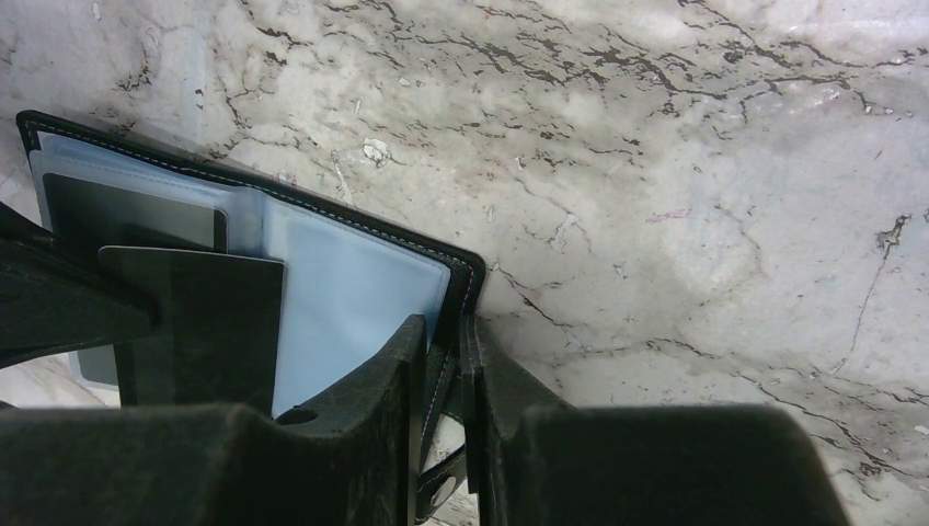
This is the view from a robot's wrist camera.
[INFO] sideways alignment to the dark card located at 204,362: Left by 0.089 metres
